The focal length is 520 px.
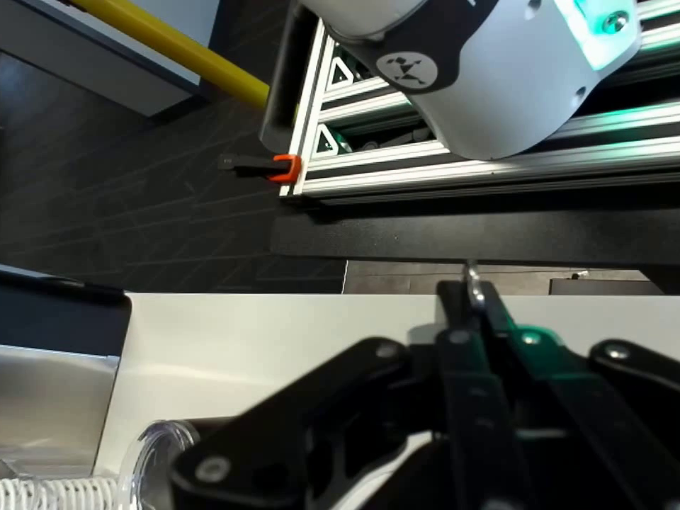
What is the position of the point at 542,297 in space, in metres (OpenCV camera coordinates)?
(0.130, 0.027, 0.326)

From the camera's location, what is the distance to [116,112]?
3891mm

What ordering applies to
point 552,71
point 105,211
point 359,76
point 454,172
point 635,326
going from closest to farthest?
1. point 635,326
2. point 552,71
3. point 454,172
4. point 359,76
5. point 105,211

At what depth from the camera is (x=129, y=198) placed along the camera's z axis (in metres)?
3.29

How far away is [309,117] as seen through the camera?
56.1 centimetres

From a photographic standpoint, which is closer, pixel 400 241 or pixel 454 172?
pixel 454 172

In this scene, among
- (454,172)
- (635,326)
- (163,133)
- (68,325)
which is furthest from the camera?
(163,133)

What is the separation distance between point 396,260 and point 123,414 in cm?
42.5

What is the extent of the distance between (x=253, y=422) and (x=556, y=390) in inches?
2.26

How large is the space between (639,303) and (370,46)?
211 mm

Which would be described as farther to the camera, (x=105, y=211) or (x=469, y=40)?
(x=105, y=211)

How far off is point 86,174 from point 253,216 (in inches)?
92.02

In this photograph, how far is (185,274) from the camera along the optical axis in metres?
2.55

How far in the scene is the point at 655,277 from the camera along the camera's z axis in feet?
1.10

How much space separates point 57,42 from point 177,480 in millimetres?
2936

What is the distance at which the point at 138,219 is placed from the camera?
312.5 centimetres

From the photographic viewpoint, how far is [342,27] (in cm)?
29.3

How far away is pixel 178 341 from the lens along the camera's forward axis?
2.054ft

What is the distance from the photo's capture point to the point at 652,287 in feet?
1.11

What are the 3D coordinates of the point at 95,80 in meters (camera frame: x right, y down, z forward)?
(-1.277, -0.915, 2.807)

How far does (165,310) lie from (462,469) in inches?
25.24

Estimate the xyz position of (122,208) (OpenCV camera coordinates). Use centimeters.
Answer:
(-135.5, -29.0, 334.2)
